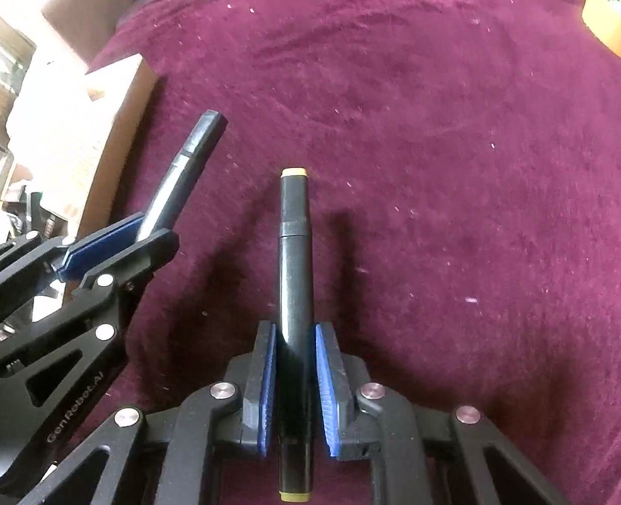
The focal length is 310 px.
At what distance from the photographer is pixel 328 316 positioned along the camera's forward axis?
6.23 inches

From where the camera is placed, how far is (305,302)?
0.397 ft

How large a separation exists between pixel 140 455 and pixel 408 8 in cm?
34.0

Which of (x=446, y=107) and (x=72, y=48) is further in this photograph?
(x=72, y=48)

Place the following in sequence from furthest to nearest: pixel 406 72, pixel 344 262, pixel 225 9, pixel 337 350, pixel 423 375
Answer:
pixel 225 9
pixel 406 72
pixel 344 262
pixel 423 375
pixel 337 350

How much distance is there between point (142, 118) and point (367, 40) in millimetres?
218

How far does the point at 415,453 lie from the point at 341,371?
3.6 centimetres

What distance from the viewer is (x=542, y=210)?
143 millimetres

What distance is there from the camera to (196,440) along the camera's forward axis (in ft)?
0.185

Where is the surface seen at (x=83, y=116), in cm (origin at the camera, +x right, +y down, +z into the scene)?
(-20.5, -12.4, 21.1)

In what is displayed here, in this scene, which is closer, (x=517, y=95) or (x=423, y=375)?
(x=423, y=375)

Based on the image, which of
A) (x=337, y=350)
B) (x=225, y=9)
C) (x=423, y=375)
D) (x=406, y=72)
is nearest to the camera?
(x=337, y=350)

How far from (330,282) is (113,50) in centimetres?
46.9

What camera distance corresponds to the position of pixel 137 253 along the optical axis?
0.128 metres

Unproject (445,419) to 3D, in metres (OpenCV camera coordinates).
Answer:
(0.037, 0.044, 0.070)

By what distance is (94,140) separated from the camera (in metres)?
0.213

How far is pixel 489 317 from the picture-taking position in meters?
0.138

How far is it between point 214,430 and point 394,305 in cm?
11.1

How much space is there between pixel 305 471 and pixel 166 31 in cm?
46.3

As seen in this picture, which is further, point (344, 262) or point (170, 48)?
point (170, 48)

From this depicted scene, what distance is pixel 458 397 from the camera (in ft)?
0.429

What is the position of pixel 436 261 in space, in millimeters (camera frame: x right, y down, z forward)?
(65, 5, 153)

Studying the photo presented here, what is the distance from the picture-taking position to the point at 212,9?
29.0cm
